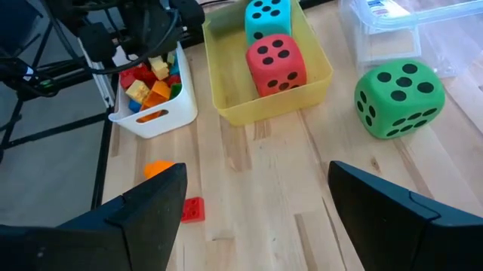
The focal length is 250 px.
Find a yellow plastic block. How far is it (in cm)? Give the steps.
Position in the image: (138, 90)
Opposite edges: (132, 99), (144, 83)
Span in the image = √((144 − 132)² + (99 − 83)²) = 20 px
True span ≈ 3.6 cm
Distance = focal length × true span / span in the image = 250 × 3.6 / 20 = 45.0 cm
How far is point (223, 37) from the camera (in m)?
0.542
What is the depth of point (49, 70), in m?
0.634
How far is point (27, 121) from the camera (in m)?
1.970
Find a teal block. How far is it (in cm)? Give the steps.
Position in the image: (267, 12)
Opposite edges: (244, 22), (290, 22)
Span in the image = 290 − 244 = 46 px
True span ≈ 8.0 cm
Distance = focal length × true span / span in the image = 250 × 8.0 / 46 = 43.5 cm
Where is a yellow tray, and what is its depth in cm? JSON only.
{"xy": [242, 108], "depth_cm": 37.7}
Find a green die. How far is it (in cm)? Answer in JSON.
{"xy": [400, 90], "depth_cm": 30.1}
